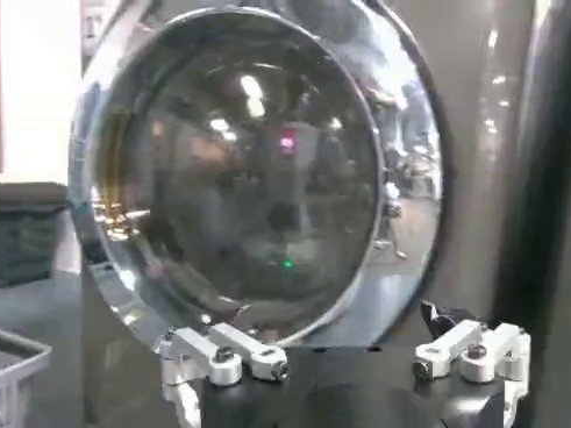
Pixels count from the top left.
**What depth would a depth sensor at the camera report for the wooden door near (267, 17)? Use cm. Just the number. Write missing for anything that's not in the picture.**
missing

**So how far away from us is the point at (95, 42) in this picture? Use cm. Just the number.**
62.0

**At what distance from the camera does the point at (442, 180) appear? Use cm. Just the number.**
42.6

